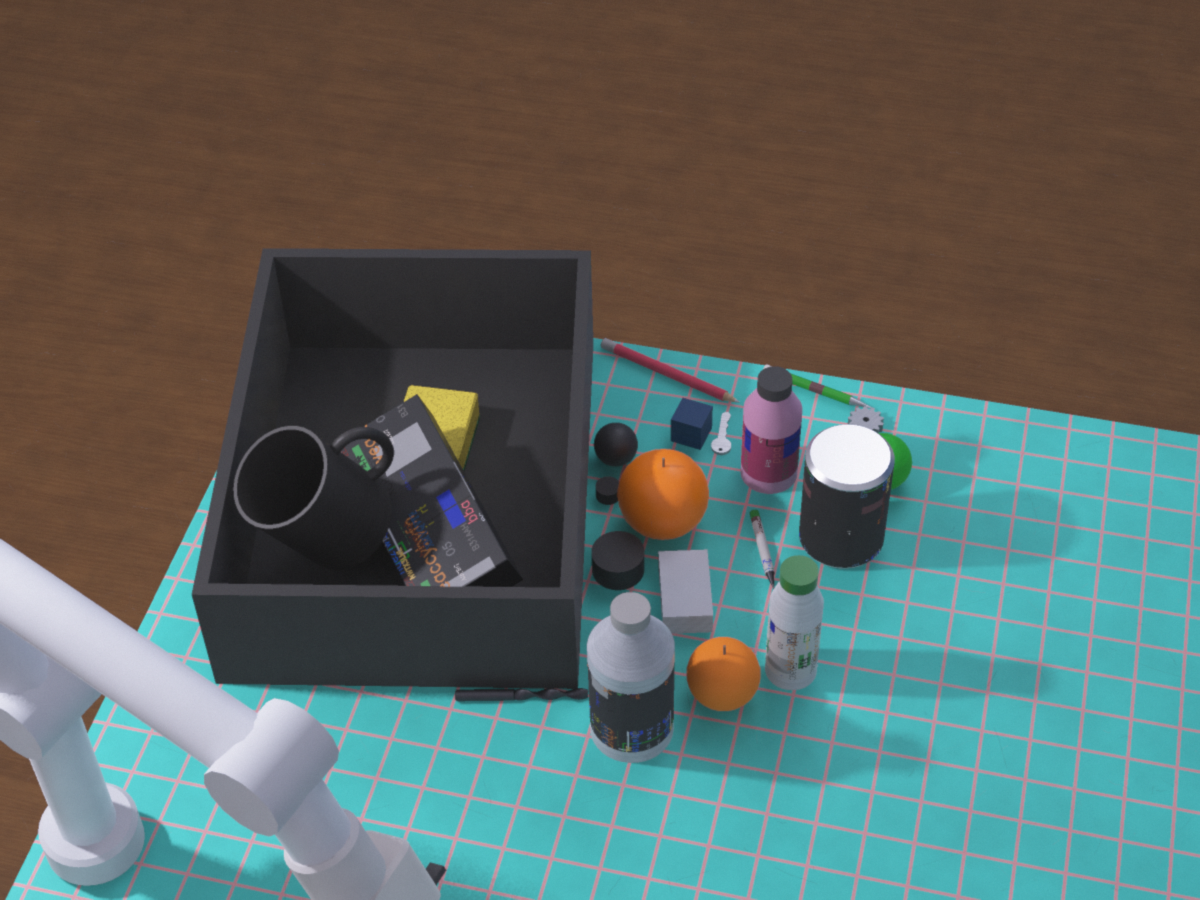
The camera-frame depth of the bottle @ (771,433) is 175 centimeters.
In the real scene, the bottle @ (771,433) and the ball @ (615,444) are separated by 14 centimeters, point to point.
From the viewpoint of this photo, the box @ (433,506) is 171 centimeters away.
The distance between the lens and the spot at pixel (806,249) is 299 centimeters.
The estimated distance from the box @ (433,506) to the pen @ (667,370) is 31 centimeters.
